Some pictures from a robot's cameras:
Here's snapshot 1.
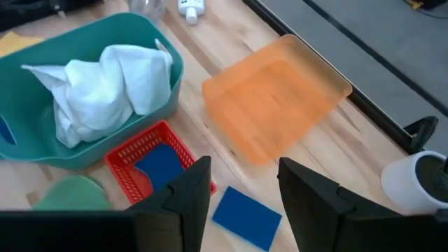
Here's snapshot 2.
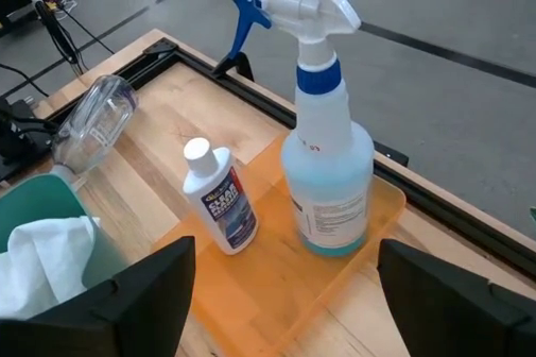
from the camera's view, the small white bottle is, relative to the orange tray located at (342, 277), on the left.
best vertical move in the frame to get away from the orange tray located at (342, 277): up
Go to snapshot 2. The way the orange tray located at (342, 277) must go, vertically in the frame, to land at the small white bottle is up.
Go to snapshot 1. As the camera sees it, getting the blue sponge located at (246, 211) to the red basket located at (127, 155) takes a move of 20.4 centimeters left, 9.4 centimeters up and 0.3 centimeters forward.
